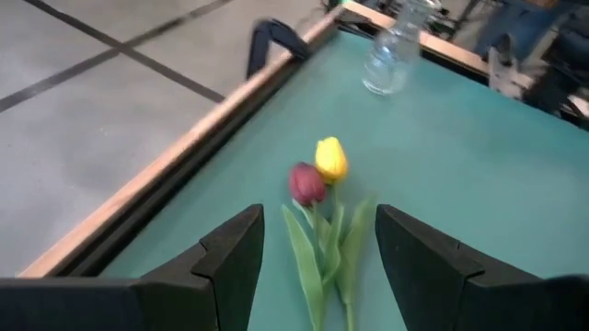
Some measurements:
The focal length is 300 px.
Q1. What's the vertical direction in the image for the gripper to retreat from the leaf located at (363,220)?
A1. up

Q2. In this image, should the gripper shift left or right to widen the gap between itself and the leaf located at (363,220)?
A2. left

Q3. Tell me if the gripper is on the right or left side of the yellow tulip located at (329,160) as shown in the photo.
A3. left

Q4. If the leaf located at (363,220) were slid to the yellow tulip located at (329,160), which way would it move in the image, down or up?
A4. up

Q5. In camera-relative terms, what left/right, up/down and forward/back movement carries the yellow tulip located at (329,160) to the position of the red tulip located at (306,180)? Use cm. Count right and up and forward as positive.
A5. (-2.5, -2.0, -2.0)

